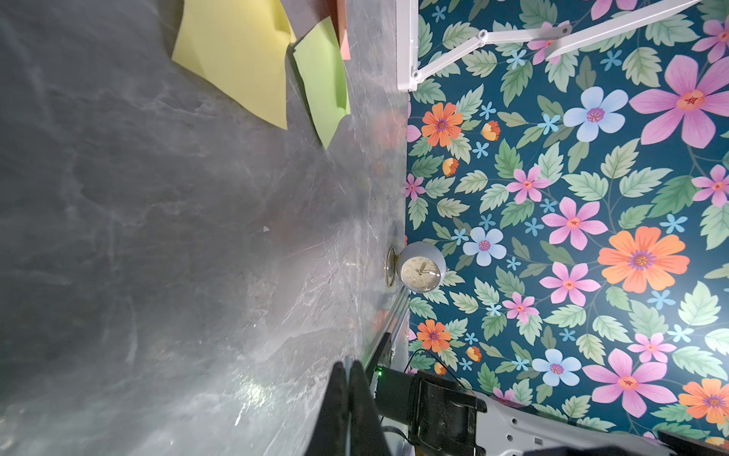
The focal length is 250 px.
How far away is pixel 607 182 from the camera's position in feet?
1.583

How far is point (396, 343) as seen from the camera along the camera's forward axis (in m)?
0.557

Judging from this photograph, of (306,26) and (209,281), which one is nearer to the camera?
(209,281)

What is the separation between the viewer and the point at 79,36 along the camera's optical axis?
0.085 m

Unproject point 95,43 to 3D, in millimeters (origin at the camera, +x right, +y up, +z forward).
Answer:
(-90, 61, 88)

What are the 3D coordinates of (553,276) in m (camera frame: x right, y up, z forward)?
(0.436, -0.095, 0.550)

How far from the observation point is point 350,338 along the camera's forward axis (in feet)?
1.069

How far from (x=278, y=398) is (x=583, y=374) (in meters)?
0.703

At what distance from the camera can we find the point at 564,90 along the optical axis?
48.0cm

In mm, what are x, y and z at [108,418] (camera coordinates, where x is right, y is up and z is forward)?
(-95, -69, 99)

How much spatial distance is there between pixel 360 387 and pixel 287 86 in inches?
7.17

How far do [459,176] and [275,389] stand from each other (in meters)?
0.547

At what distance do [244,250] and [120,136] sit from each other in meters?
0.078

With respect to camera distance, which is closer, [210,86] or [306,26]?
[210,86]

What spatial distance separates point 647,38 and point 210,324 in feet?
2.378

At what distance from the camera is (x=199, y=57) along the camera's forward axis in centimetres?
12.1

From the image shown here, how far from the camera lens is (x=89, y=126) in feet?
0.291

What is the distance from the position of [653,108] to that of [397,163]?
0.442 metres

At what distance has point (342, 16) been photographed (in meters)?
0.224

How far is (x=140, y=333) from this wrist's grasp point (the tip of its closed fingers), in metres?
0.091

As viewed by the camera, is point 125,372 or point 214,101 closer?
point 125,372

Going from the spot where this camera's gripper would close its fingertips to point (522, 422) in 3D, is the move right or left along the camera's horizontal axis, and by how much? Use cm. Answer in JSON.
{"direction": "right", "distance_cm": 19.9}

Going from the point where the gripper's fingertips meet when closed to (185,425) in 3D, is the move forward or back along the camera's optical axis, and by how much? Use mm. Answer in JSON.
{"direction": "forward", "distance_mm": 33}

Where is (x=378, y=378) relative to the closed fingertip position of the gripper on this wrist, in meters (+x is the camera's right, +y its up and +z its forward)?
(0.038, -0.154, 0.279)

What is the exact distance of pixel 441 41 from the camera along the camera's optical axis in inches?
21.37

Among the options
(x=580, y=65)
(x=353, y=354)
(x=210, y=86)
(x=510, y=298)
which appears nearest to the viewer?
(x=210, y=86)

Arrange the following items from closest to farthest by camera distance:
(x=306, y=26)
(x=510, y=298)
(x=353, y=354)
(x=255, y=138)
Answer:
(x=255, y=138), (x=306, y=26), (x=353, y=354), (x=510, y=298)
